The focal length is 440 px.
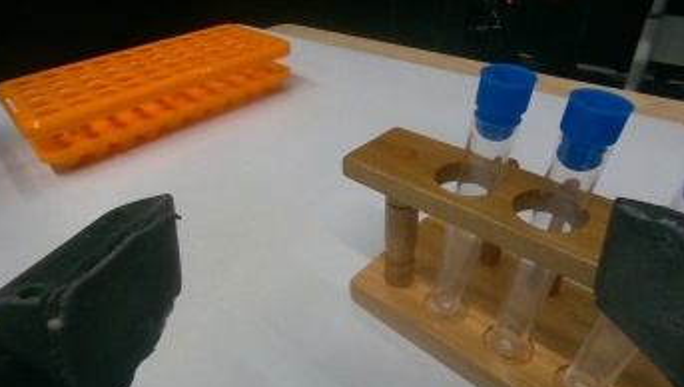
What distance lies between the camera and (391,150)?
0.173 meters

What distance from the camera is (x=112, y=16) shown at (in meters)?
1.056

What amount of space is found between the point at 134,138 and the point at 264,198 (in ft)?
0.504

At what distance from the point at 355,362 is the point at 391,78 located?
33.5cm

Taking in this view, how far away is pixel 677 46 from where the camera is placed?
4.596 ft

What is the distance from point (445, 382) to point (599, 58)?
2191 millimetres

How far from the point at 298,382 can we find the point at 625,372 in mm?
129

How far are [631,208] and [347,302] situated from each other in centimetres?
16.0

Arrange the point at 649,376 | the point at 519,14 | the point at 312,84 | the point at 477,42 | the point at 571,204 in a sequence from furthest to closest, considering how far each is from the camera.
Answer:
the point at 519,14 → the point at 477,42 → the point at 312,84 → the point at 649,376 → the point at 571,204

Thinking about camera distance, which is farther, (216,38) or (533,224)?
(216,38)

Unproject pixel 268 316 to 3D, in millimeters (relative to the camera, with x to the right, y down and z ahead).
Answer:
(-37, 61, 217)

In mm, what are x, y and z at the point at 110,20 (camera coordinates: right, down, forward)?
(-570, -425, 1056)

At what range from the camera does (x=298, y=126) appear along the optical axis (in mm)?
385

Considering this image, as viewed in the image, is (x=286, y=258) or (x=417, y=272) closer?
(x=417, y=272)

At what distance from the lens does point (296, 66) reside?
1.667ft

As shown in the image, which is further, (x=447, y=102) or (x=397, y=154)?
(x=447, y=102)

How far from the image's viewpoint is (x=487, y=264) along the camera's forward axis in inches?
8.36

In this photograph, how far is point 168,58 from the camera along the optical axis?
416 millimetres

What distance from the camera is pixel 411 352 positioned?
0.640ft

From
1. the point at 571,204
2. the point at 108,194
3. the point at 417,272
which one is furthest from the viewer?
the point at 108,194

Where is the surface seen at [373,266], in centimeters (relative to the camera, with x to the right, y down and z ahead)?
(1.6, 3.7, 21.9)

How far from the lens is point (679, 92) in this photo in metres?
1.731

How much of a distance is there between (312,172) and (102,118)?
17.3 cm
